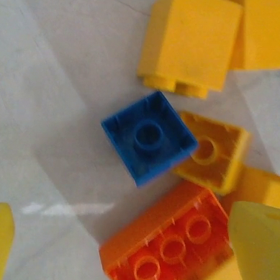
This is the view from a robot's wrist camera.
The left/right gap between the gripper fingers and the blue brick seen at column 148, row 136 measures 0.5in right.
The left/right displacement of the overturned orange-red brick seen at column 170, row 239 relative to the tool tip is 1.0in right.
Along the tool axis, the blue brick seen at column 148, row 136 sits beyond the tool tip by 1.7in.
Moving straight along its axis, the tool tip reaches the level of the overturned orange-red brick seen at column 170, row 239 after 1.0in.
